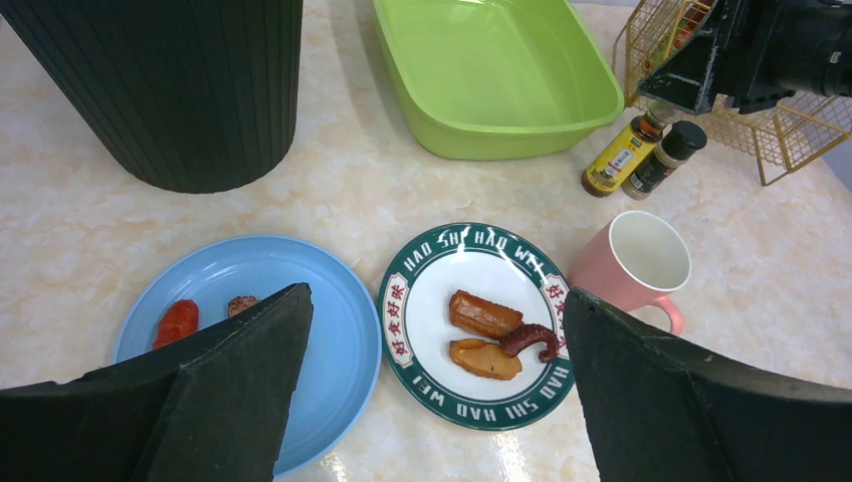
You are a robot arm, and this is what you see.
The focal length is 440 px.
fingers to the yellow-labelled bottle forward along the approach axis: 30.9 centimeters
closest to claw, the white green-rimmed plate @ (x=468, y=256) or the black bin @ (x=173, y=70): the black bin
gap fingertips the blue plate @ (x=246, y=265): 28.9 centimeters
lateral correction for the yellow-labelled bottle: right: 20.5 centimeters
